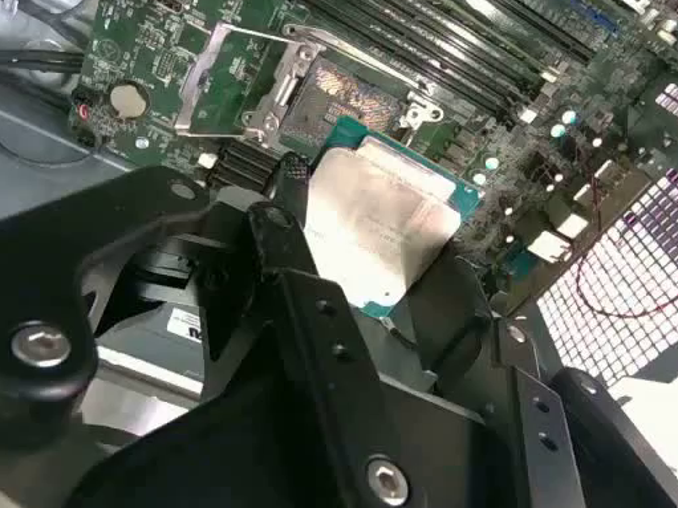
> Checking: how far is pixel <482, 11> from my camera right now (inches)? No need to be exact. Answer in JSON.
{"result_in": 11}
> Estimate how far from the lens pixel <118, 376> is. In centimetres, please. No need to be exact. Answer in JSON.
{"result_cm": 22}
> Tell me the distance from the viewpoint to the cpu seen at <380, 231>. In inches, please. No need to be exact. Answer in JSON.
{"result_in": 6}
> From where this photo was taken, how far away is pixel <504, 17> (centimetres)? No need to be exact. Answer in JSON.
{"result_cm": 27}
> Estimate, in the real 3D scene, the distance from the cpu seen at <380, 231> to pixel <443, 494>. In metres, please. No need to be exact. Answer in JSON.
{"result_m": 0.08}
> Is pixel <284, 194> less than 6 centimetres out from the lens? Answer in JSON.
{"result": false}
